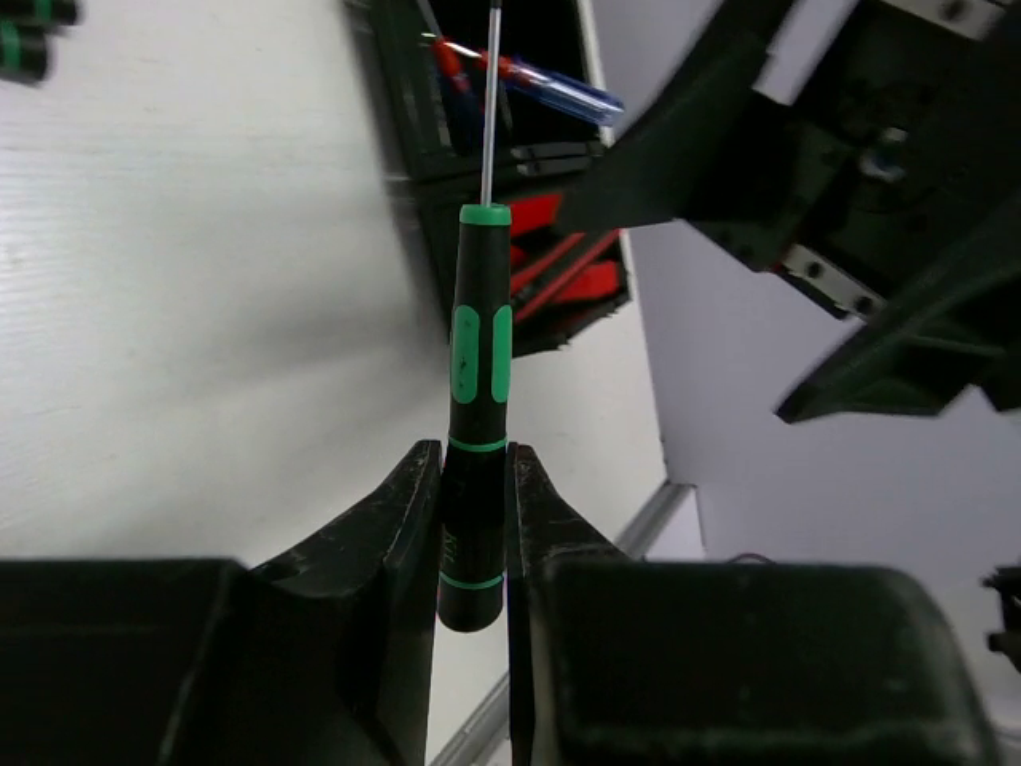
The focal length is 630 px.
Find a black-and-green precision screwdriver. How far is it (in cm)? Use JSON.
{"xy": [484, 318], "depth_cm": 12.7}
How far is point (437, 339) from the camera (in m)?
0.436
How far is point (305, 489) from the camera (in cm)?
33.9
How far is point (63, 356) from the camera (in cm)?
24.6
